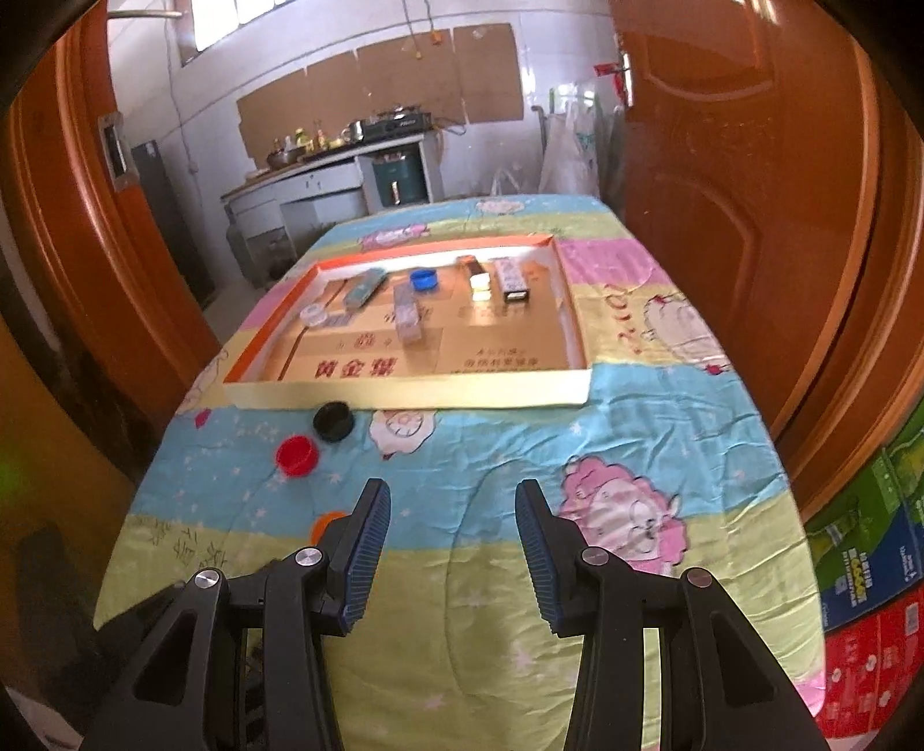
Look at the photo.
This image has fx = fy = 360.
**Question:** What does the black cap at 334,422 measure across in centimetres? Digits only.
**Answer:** 3.2

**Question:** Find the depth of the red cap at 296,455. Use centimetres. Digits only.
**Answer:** 23.4

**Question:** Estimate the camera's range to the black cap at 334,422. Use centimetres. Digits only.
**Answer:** 24.5

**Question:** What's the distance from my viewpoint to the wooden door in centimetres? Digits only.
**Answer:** 44.9

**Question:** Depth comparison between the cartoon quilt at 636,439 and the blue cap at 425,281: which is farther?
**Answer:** blue cap

